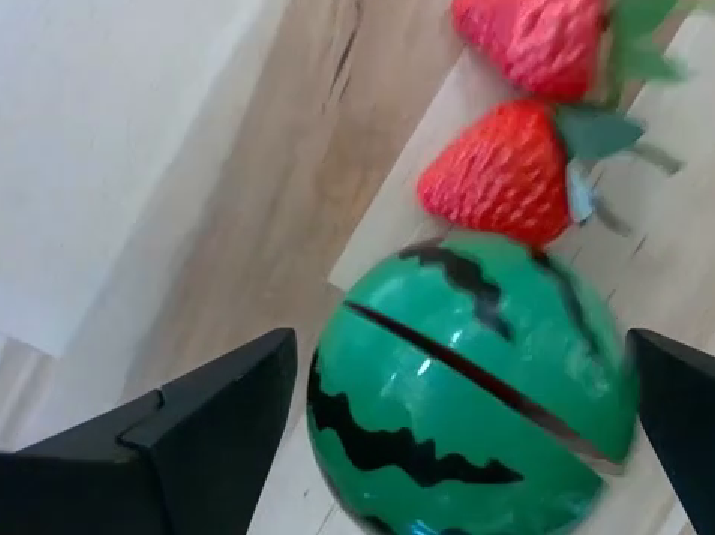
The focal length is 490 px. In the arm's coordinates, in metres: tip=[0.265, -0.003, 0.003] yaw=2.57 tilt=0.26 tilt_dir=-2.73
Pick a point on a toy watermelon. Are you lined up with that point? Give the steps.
Toy watermelon: at (469, 378)
Spot straight below the gripper: (472, 354)
Error right in the image: about -0.009 m
Error up in the image: about 0.008 m, ignoring height (the point only appears below the landing spot because of the viewpoint)
Image right, in the arm's axes = (cos(yaw), sin(yaw)) = (cos(2.57), sin(2.57)) = (-0.841, 0.541)
Image up, in the arm's axes = (-sin(yaw), cos(yaw)) = (-0.541, -0.841)
Move = error right * image right + error up * image up = -0.009 * (-0.841, 0.541) + 0.008 * (-0.541, -0.841) = (0.003, -0.012) m
Target = tip + move = (0.265, -0.003) + (0.003, -0.012) = (0.268, -0.015) m
Length of the move = sqrt(0.003^2 + (-0.012)^2) = 0.012 m
Lined up (within 0.02 m)? 0.012 < 0.02, so yes
